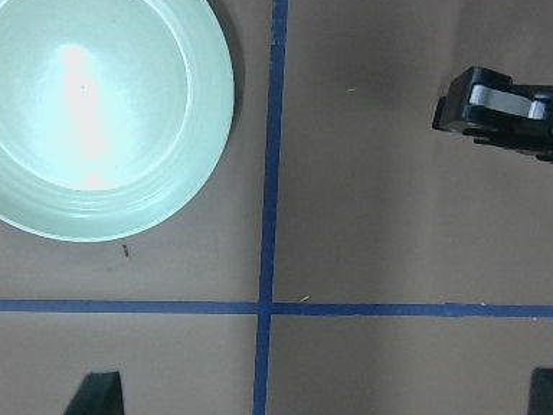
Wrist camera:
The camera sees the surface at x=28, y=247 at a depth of 47 centimeters.
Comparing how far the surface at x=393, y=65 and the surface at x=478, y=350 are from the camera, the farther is the surface at x=478, y=350.
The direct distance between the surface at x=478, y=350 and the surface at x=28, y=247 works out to 34 centimeters.
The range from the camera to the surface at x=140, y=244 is 48 centimeters.
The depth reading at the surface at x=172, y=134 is 45 centimeters.
